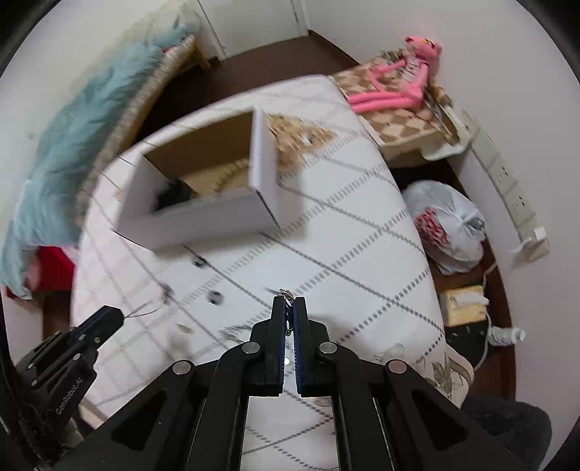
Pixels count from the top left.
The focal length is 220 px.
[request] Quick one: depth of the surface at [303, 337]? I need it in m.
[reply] 0.081 m
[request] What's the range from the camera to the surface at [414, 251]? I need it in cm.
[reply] 18.4 cm
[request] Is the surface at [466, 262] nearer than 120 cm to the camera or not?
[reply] Yes
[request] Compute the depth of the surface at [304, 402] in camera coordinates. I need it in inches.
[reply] 6.2 in
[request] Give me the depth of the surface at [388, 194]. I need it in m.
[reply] 0.210 m
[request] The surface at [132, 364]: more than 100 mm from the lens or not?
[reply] Yes
